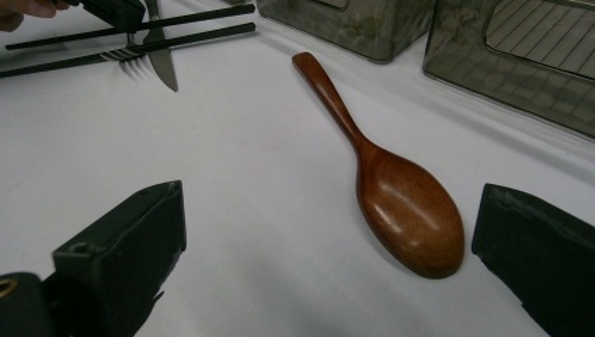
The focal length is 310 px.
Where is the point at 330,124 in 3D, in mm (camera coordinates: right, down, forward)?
(21, -28, 191)

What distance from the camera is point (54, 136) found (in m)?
0.22

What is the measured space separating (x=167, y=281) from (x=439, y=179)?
0.468 feet

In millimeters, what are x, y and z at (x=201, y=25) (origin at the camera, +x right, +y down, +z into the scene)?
(-93, -138, 295)

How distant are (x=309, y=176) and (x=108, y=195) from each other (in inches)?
4.64

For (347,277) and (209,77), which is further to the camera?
(209,77)

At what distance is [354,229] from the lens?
5.73 inches

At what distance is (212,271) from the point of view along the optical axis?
0.14 m

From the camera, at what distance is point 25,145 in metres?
0.21

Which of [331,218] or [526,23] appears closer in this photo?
[331,218]

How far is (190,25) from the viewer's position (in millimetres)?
298

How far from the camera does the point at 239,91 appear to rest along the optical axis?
22.3 cm

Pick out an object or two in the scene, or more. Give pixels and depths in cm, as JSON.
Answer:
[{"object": "brown wooden spoon", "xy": [392, 195], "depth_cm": 14.0}]

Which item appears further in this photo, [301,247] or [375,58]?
[375,58]

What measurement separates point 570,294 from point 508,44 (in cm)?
16.0

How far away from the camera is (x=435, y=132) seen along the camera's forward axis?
0.18m

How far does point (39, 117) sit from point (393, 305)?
280mm

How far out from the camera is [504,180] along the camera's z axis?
152 mm
